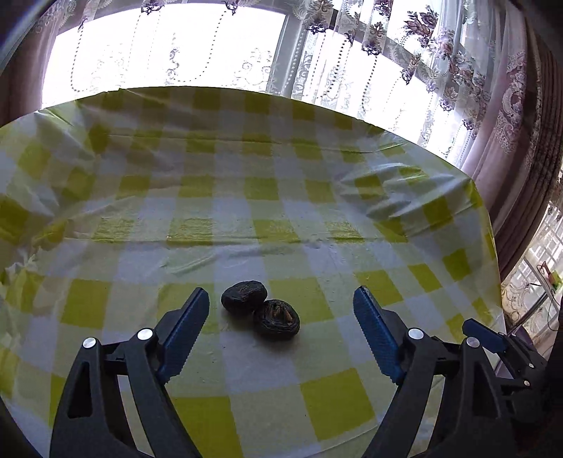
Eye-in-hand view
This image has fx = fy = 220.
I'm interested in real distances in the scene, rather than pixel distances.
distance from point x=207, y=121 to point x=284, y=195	0.229 m
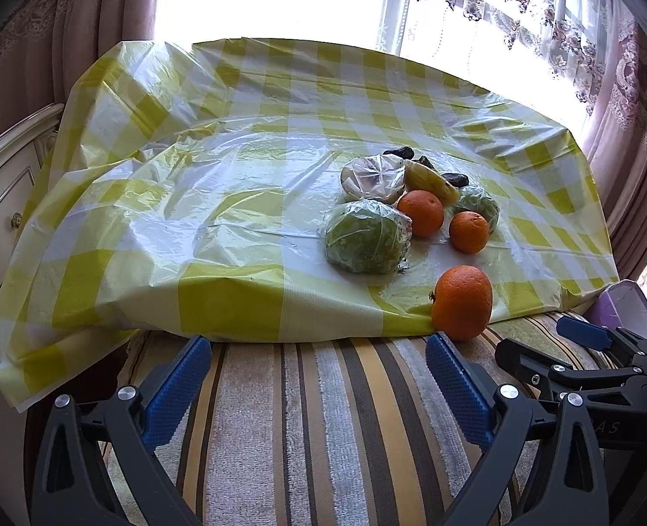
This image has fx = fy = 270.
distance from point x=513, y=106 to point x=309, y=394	0.779 m
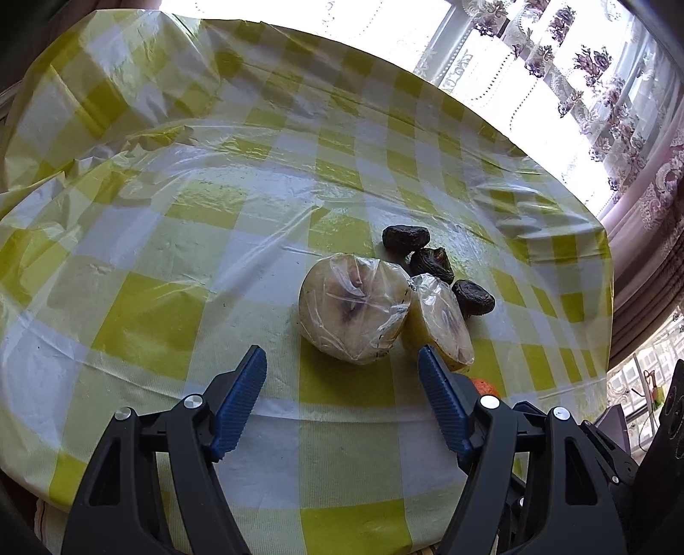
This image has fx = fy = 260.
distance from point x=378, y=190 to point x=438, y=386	0.262 m
